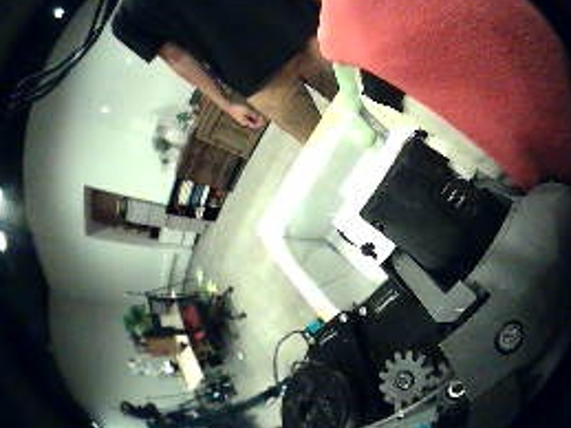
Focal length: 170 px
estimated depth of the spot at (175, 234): 2.74 m
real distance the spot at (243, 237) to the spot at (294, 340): 1.24 m
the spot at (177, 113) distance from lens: 1.55 m
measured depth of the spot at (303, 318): 1.26 m
